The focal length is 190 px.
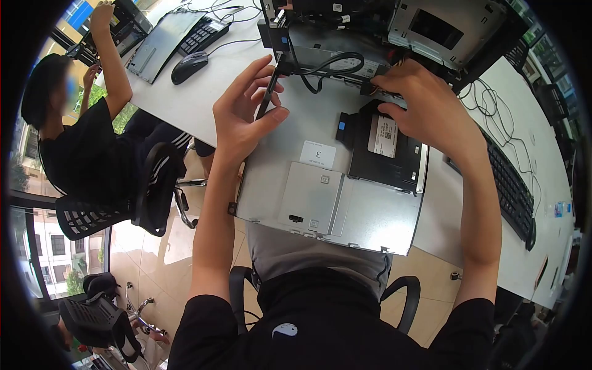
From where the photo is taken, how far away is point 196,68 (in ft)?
1.074

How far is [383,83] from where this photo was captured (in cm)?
19.6

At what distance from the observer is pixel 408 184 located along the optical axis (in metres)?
0.249

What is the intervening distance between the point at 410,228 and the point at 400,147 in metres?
0.131

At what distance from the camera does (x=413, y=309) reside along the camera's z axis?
1.288ft

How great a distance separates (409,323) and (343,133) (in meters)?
0.579

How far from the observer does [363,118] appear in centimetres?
26.2

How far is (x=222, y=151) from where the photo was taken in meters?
0.238

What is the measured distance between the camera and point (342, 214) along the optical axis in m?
0.266

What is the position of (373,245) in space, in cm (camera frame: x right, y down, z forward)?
(11.3, 9.5, 26.6)

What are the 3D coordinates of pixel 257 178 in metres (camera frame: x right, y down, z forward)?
(-0.065, -0.009, 0.288)

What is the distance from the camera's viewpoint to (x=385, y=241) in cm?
26.6

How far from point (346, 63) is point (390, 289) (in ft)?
2.290

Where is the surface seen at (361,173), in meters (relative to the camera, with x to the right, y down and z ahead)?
(0.087, -0.014, 0.257)

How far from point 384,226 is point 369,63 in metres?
0.258

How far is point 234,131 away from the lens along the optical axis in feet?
0.704
